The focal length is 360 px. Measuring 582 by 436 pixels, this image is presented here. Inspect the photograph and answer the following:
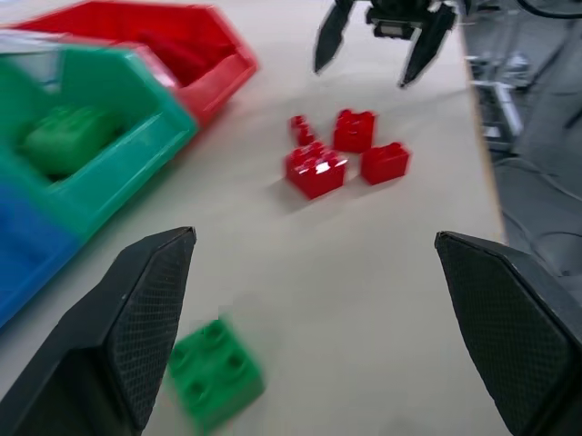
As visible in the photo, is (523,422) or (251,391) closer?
(523,422)

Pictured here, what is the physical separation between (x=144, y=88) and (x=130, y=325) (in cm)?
22.8

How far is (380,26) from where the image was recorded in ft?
1.047

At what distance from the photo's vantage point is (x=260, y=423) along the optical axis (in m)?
0.146

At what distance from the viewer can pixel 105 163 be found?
8.03 inches

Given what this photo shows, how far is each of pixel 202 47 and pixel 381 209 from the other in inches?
9.43

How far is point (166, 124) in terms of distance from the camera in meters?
0.244

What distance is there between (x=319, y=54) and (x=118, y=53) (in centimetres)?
17.2

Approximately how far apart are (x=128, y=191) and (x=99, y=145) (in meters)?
0.063

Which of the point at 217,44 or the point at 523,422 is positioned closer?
the point at 523,422

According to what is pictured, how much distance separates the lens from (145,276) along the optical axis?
0.224 feet

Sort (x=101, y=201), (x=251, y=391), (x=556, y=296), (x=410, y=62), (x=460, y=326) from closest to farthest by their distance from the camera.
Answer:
(x=556, y=296), (x=460, y=326), (x=251, y=391), (x=101, y=201), (x=410, y=62)

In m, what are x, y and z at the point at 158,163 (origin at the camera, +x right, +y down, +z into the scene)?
(-0.085, -0.036, 0.230)

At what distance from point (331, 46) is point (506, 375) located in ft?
1.039

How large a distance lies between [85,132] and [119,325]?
21.8cm

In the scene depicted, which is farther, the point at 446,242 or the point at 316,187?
the point at 316,187

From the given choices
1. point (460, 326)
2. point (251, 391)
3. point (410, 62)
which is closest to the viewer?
point (460, 326)

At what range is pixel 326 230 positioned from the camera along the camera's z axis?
22.6cm

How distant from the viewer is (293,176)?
0.251 m

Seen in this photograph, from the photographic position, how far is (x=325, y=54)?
32.8 centimetres

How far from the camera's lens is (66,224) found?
7.02 inches

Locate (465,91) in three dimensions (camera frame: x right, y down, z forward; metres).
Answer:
(0.176, -0.129, 0.358)

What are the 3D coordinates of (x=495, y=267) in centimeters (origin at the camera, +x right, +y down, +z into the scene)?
(4.3, 1.0, 7.5)
